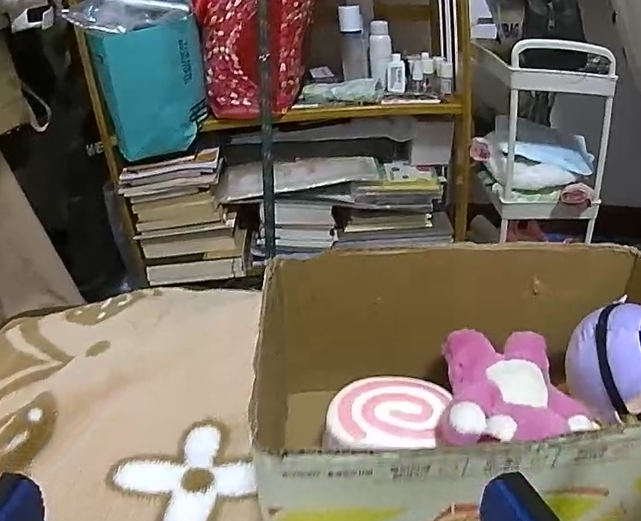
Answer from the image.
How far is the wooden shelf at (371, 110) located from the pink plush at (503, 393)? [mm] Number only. 771
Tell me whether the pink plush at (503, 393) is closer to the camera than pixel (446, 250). Yes.
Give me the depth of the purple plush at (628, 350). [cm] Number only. 24.5
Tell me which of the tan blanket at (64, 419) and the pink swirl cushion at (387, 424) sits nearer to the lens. pink swirl cushion
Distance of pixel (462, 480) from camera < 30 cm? Yes.
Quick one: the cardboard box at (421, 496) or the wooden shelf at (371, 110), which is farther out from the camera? wooden shelf
